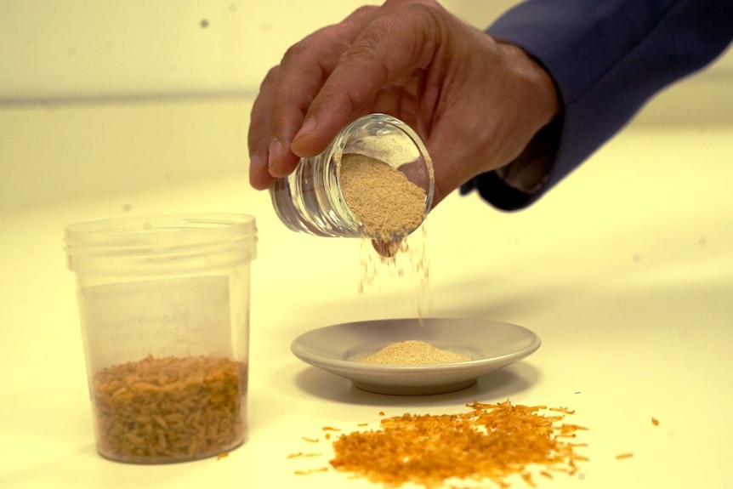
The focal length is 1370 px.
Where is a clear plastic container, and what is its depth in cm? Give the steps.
Pixel: (166, 331)
Edges: (161, 215), (169, 462)
Size in pixels = √((169 − 161)² + (462 − 215)²) = 247 px
Actual size ≈ 10.7 cm
Distance from the camera = focal length × actual size ÷ size in pixels = 1370 × 10.7 ÷ 247 = 59.3 cm
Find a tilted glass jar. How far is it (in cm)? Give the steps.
Pixel: (324, 177)
Edges: (278, 216), (419, 138)
Size in pixels = √((419 − 278)² + (216 − 138)²) = 161 px
Actual size ≈ 8.2 cm
Distance from the camera = focal length × actual size ÷ size in pixels = 1370 × 8.2 ÷ 161 = 69.8 cm
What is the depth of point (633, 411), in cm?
63.3
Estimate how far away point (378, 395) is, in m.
0.67
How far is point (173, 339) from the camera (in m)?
0.59
